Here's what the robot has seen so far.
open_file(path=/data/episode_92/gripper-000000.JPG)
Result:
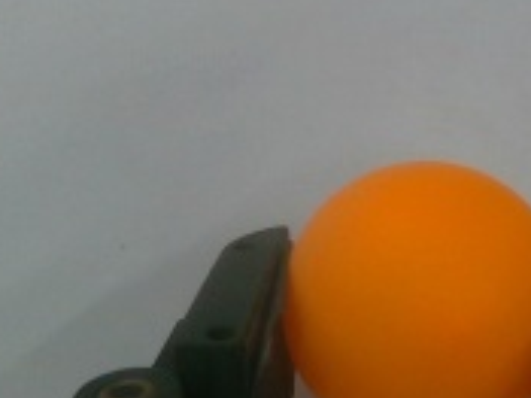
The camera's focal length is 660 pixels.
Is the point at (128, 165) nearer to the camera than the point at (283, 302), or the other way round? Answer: the point at (283, 302)
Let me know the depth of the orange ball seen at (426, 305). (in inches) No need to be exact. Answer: 3 in
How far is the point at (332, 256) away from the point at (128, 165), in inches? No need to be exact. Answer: 3 in
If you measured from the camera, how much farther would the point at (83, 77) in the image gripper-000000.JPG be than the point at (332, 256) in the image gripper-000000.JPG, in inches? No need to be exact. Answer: 3 in
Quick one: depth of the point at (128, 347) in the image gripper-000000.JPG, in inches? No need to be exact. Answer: 5 in
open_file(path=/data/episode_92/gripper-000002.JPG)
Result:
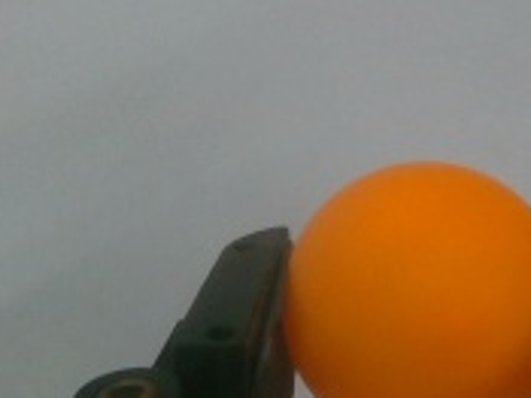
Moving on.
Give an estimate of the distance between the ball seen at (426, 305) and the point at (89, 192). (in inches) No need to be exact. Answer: 5 in
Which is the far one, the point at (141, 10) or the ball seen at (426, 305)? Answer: the point at (141, 10)
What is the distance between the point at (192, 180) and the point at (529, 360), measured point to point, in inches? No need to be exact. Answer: 5 in
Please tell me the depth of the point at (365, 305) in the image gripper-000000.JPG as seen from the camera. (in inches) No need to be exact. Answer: 3 in
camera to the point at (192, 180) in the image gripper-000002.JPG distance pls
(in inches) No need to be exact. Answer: 8 in
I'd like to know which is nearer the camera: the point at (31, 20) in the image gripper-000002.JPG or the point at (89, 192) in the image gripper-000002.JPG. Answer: the point at (89, 192) in the image gripper-000002.JPG
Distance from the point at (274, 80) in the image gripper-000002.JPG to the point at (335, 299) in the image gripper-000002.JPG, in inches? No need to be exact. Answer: 6 in
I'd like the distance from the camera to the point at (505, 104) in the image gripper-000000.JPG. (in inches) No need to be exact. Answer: 6 in
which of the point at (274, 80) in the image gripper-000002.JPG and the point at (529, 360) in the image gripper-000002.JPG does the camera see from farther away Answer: the point at (274, 80) in the image gripper-000002.JPG
